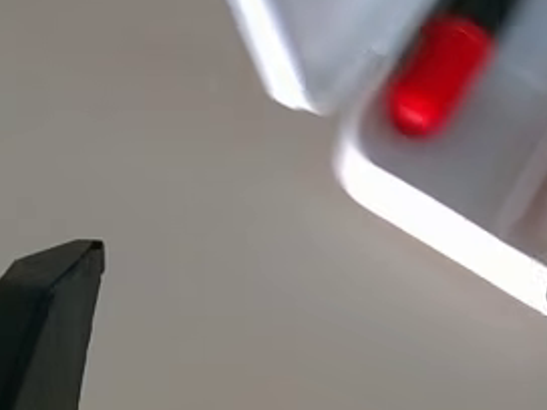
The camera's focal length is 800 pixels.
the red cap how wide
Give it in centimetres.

1.7 cm

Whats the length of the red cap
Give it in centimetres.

3.4 cm

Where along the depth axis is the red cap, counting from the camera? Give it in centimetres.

20.7 cm

